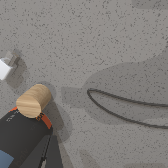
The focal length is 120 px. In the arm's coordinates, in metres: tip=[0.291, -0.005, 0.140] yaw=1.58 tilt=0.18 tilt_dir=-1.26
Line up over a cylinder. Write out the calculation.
Cylinder: at (34, 100)
Where the gripper would land: (64, 108)
Offset right in the image ≈ -0.024 m
Offset up in the image ≈ 0.028 m
Image right, in the arm's axes = (cos(yaw), sin(yaw)) = (cos(1.58), sin(1.58)) = (-0.009, 1.000)
Image up, in the arm's axes = (-sin(yaw), cos(yaw)) = (-1.000, -0.009)
Move = offset right * image right + offset up * image up = -0.024 * (-0.009, 1.000) + 0.028 * (-1.000, -0.009) = (-0.028, -0.024) m
New position = tip + move = (0.291, -0.005) + (-0.028, -0.024) = (0.263, -0.029) m
Distance to move = sqrt((-0.028)^2 + (-0.024)^2) = 0.037 m
Already lined up (within 0.02 m)? 0.037 >= 0.02, so no
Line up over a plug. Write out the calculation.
Plug: at (6, 65)
Where the gripper would land: (64, 108)
Offset right in the image ≈ -0.063 m
Offset up in the image ≈ 0.061 m
Image right, in the arm's axes = (cos(yaw), sin(yaw)) = (cos(1.58), sin(1.58)) = (-0.009, 1.000)
Image up, in the arm's axes = (-sin(yaw), cos(yaw)) = (-1.000, -0.009)
Move = offset right * image right + offset up * image up = -0.063 * (-0.009, 1.000) + 0.061 * (-1.000, -0.009) = (-0.060, -0.064) m
New position = tip + move = (0.291, -0.005) + (-0.060, -0.064) = (0.231, -0.069) m
Distance to move = sqrt((-0.060)^2 + (-0.064)^2) = 0.088 m
Already lined up (within 0.02 m)? 0.088 >= 0.02, so no
